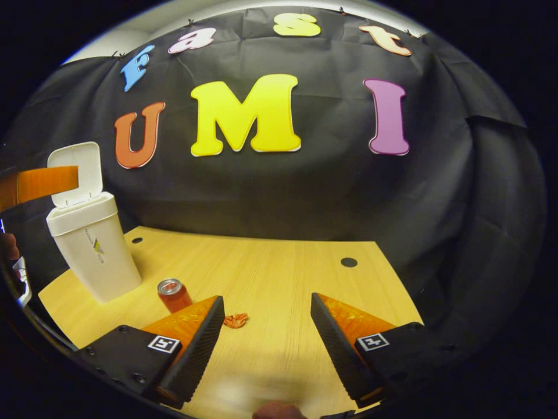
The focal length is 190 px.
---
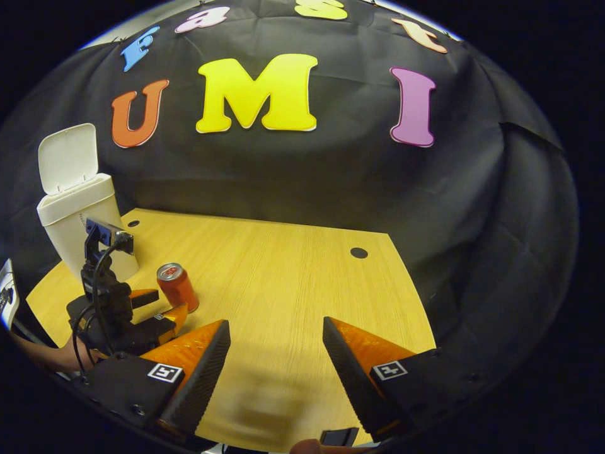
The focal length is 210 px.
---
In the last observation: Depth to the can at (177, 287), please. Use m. Approximately 0.285 meters
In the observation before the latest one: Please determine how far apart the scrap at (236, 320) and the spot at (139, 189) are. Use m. Approximately 0.679 meters
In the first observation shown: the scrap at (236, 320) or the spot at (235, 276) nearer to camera The scrap at (236, 320)
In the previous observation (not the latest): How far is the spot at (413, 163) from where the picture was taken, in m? Approximately 0.487 meters
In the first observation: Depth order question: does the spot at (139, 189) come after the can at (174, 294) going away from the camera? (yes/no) Yes
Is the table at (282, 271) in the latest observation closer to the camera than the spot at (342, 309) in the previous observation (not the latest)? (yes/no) No
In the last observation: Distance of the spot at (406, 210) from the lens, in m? Approximately 0.611 meters
